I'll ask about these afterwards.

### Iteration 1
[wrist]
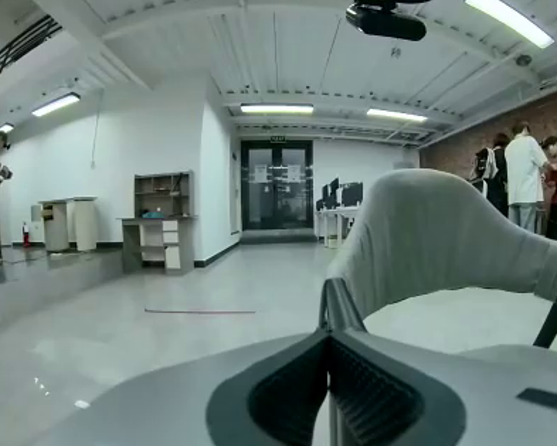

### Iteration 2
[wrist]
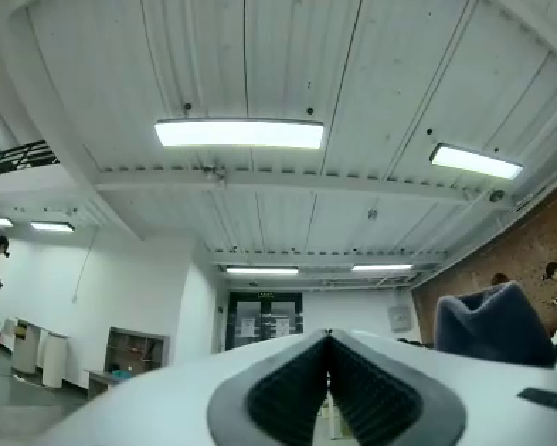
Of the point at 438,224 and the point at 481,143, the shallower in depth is the point at 481,143.
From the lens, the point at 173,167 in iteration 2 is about 2.41 m away.
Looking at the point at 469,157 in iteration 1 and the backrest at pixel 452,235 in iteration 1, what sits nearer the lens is the backrest at pixel 452,235 in iteration 1.
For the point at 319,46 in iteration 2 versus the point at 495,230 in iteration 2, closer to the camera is the point at 319,46 in iteration 2.
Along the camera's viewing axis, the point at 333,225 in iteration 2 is 3.26 m out.
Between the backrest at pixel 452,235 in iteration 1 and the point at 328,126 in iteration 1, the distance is 4.88 m.
